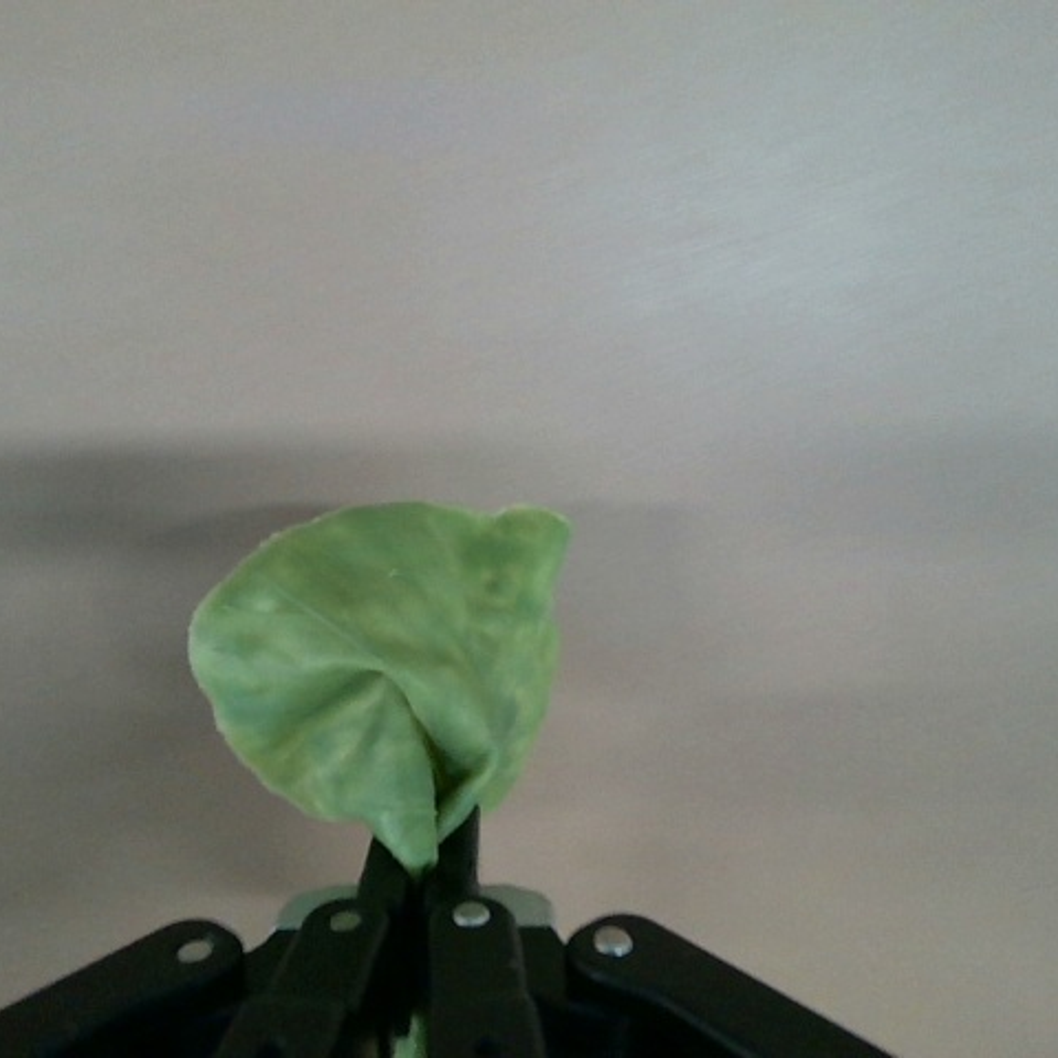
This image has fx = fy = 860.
Operator: width of the leaf at (375, 655)?
Robot: 2.5 in
Operator: Give me the range from the camera to the leaf at (375, 655).
Robot: 5.7 in
